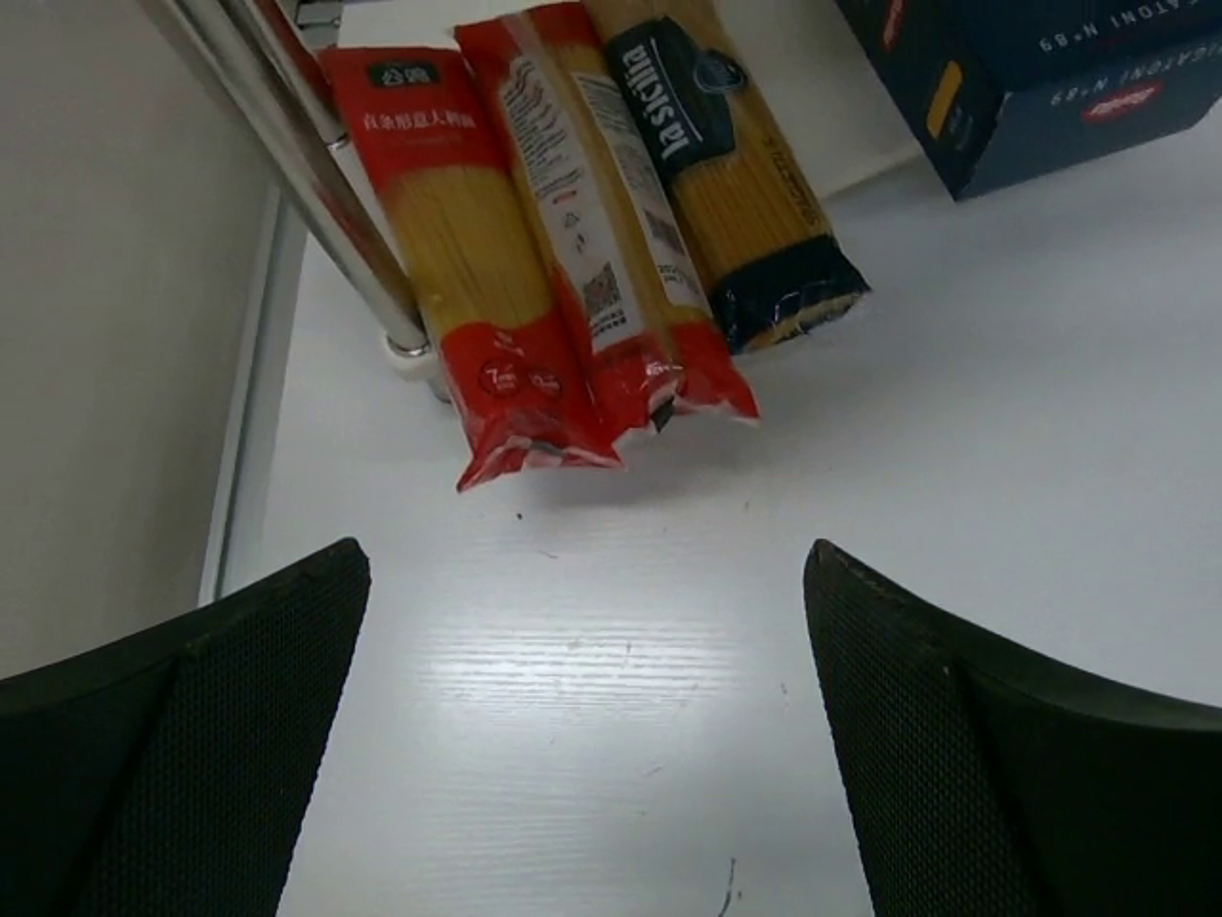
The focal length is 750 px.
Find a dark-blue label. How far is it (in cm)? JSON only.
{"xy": [676, 85], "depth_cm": 40.1}
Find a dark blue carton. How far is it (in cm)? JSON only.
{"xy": [1016, 90], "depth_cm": 33.9}
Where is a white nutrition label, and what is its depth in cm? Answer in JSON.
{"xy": [575, 214], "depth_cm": 37.2}
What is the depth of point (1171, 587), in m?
0.390
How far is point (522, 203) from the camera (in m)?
0.406
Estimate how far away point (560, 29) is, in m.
0.426
